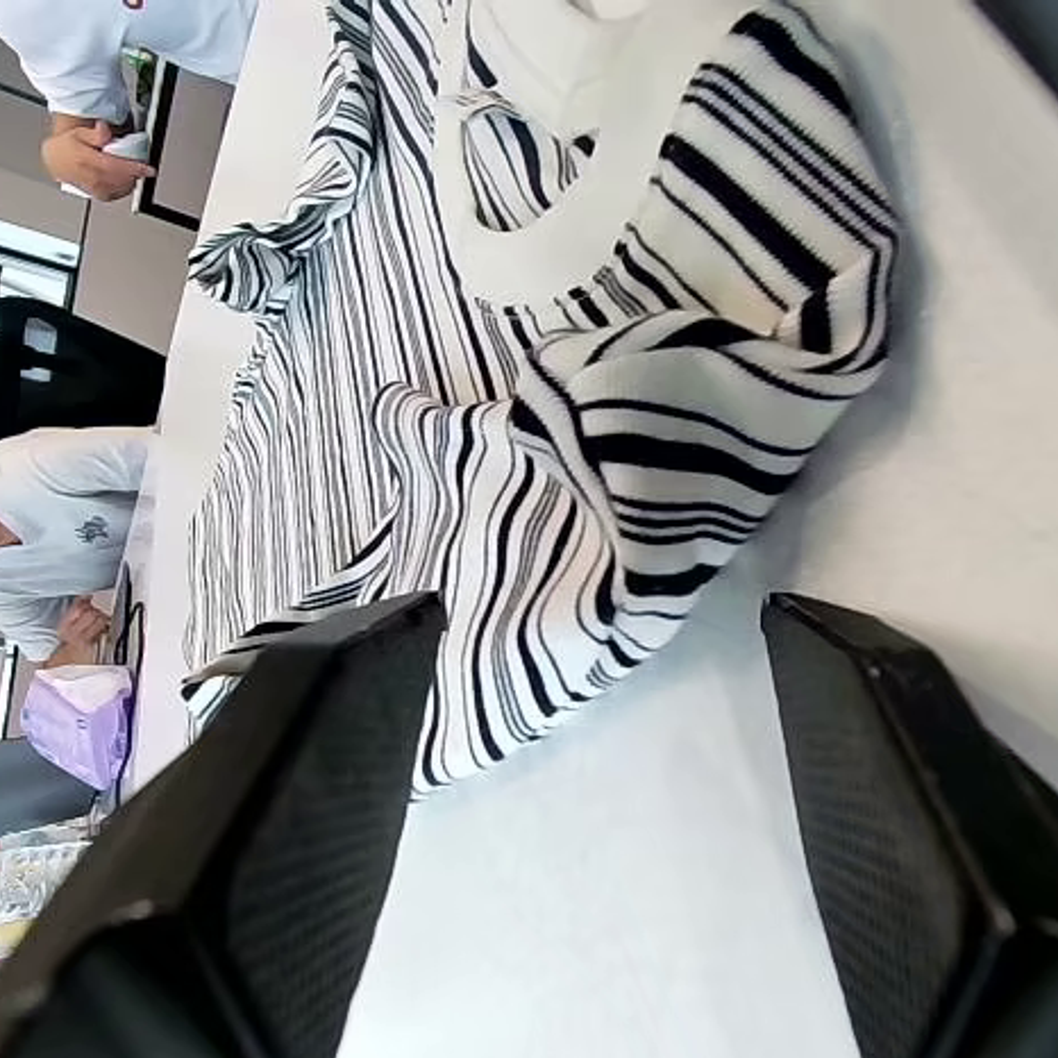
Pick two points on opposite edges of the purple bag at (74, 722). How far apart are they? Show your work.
True span ≈ 11.4 cm
Endpoints: (72, 776), (78, 665)
Apparent span = √((78 − 72)² + (776 − 665)²) = 111 px
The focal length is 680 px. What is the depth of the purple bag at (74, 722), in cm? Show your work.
Depth = focal length × true span ÷ apparent span = 680 × 11.4 ÷ 111 = 69.8 cm
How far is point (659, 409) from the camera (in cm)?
8.5
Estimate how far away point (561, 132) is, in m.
0.152
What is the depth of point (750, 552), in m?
0.108
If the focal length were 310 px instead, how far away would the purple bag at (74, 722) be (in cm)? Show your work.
Depth = focal length × true span ÷ apparent span = 310 × 11.4 ÷ 111 = 31.8 cm
